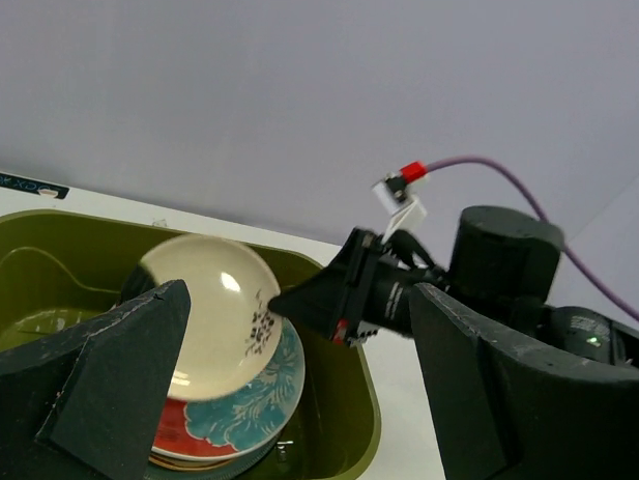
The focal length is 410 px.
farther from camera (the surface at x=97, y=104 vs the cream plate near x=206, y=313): the surface at x=97, y=104
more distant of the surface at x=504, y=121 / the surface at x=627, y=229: the surface at x=627, y=229
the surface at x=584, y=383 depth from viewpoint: 5.5 centimetres
